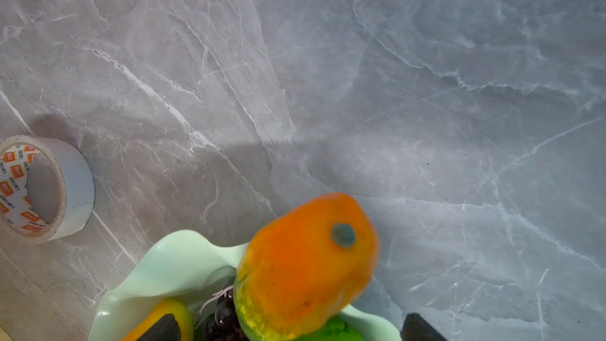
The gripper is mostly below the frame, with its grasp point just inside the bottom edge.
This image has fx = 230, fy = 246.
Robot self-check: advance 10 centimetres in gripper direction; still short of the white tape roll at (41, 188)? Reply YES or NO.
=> YES
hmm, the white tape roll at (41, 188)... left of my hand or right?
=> Left
